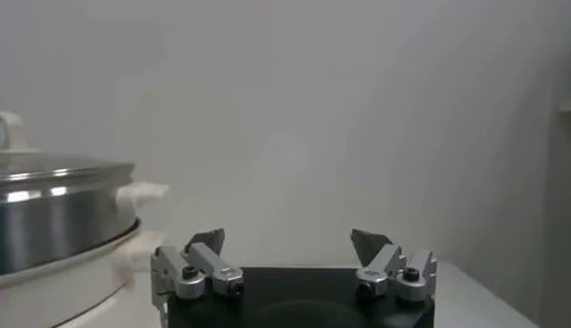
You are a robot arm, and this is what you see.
Camera-to-point 489,201 range, in centimetres? Reply in plain English.
=> Maybe 61.3 cm.
Quick one: depth of point 134,57, in centimetres? Reply in plain English.
=> 62.0 cm or so.
how far away is point 145,161 from the camera in this shot
(Unit: centimetres) Reply in plain English.
=> Looks like 63.4 cm.
I'd like the distance from the camera to point 107,93. (Unit: centimetres) Reply in plain English.
=> The camera is 62.7 cm from point 107,93.
